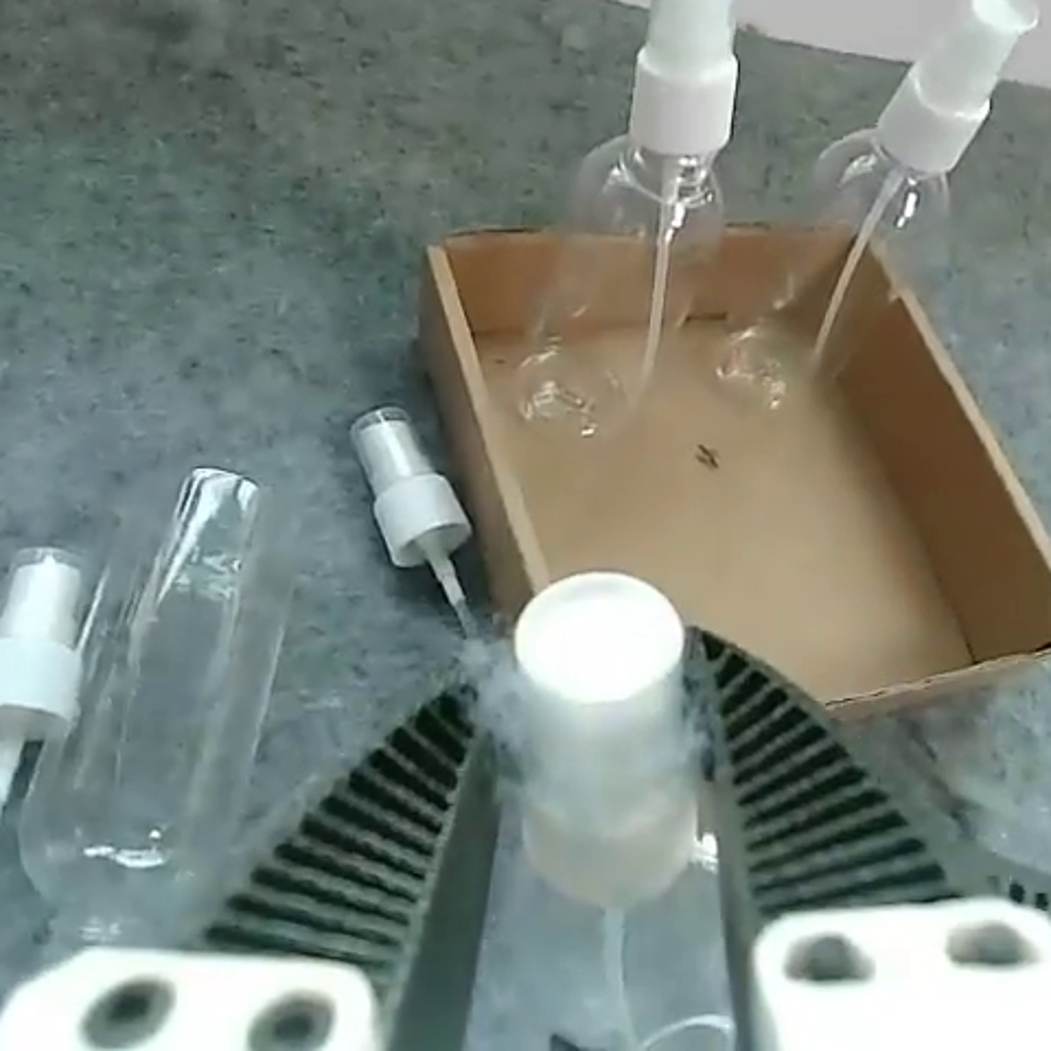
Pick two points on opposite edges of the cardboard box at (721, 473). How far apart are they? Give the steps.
Physical size: about 15.5 cm
Edge pixels: (462, 475), (1009, 471)
Apparent size = sqrt((1009 - 462)^2 + (475 - 471)^2) = 547 px
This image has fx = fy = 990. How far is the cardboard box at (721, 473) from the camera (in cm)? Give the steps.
Distance = focal length * physical size / apparent size = 990 * 15.5 / 547 = 28.1 cm
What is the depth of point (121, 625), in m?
0.23
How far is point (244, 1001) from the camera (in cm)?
7.2
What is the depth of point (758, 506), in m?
0.29
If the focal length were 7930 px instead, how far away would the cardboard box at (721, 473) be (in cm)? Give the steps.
Distance = focal length * physical size / apparent size = 7930 * 15.5 / 547 = 224.7 cm
